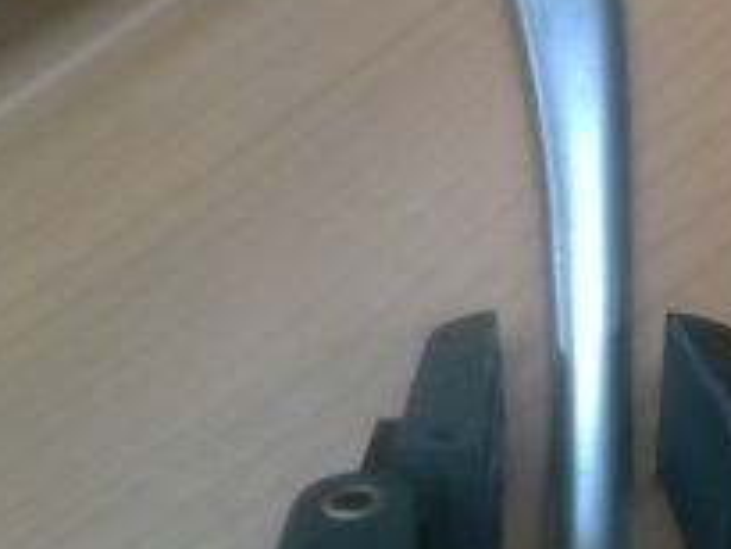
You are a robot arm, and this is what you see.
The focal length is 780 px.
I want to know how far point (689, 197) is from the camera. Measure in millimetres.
117 mm.
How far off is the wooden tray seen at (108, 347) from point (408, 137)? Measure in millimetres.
55 mm.
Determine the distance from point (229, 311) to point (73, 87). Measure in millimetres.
45 mm.
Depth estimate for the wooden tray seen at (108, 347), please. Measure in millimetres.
122 mm.
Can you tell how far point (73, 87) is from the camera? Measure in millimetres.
134 mm.
